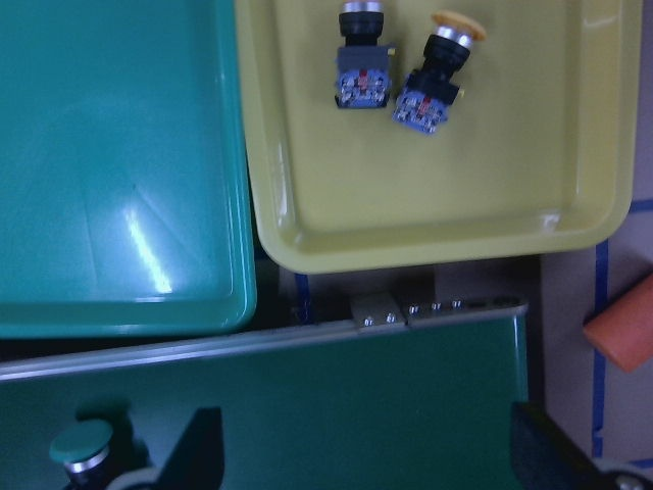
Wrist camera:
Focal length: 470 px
What is the projected distance from the fingertips to the green button along the approach direction? Report lengths in inches. No need to be exact. Don't use digits. Five inches
wrist view, how much up or down to line the jaws with the green button? Report lengths in inches. No need to be exact. Don't use digits. Down three inches
The green button, relative to the gripper: left side or right side? Left
